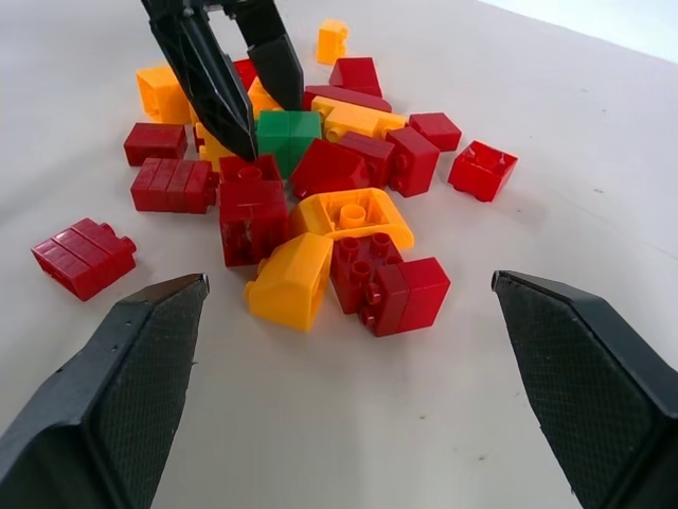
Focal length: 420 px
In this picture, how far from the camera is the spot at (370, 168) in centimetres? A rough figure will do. 24
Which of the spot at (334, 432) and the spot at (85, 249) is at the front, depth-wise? spot at (334, 432)
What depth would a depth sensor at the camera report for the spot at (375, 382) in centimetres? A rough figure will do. 17
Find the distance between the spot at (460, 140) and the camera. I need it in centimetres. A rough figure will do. 32
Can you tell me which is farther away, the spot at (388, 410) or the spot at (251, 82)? spot at (251, 82)
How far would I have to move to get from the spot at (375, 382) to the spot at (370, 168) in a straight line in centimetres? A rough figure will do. 12
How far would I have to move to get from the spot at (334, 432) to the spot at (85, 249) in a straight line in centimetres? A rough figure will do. 13
